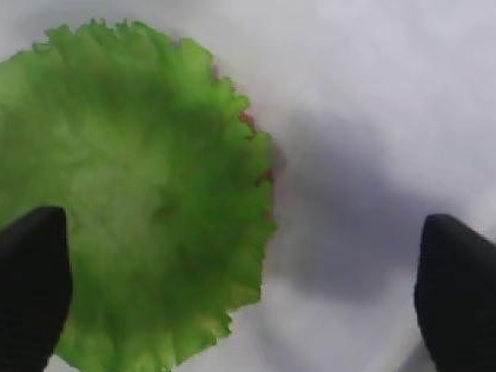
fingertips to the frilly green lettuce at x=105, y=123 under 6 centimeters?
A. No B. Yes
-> A. No
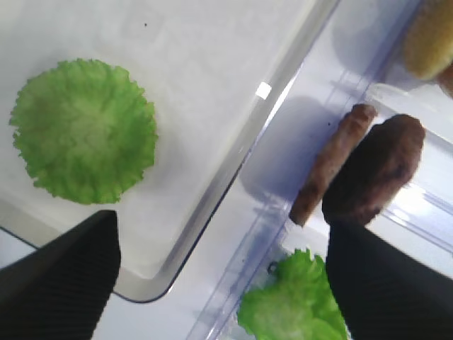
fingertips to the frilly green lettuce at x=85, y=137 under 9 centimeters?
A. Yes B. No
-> B. No
